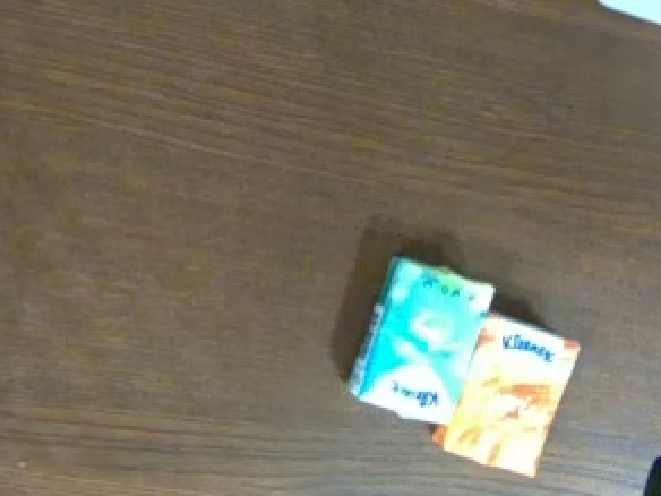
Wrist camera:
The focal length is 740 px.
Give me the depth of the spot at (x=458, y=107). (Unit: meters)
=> Maybe 0.401 m.
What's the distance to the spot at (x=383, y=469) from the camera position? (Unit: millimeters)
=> I'd say 403 mm.
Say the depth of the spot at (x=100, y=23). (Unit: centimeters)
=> About 37.0 cm from the camera.
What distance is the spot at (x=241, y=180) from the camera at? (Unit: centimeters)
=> About 38.5 cm.
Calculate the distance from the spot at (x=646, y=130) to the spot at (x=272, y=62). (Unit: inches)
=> That's roughly 8.3 in.
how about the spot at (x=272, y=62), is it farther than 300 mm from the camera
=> Yes
